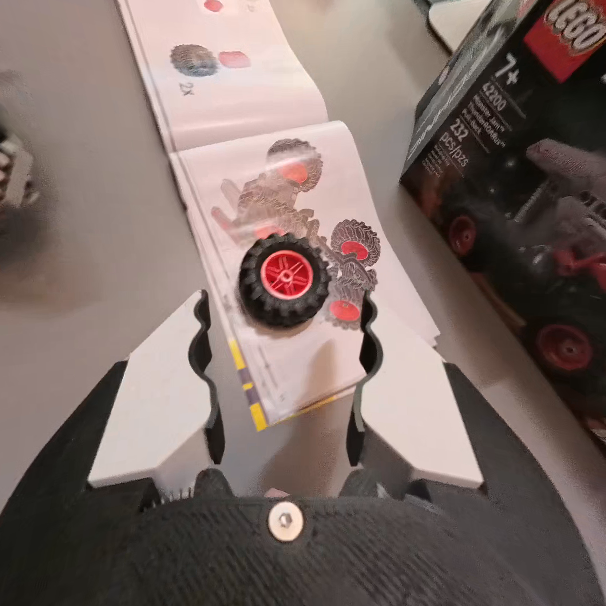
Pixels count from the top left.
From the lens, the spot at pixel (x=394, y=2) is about 0.325 m away.
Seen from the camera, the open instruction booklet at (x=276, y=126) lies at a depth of 0.227 m.
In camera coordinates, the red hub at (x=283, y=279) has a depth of 0.177 m.
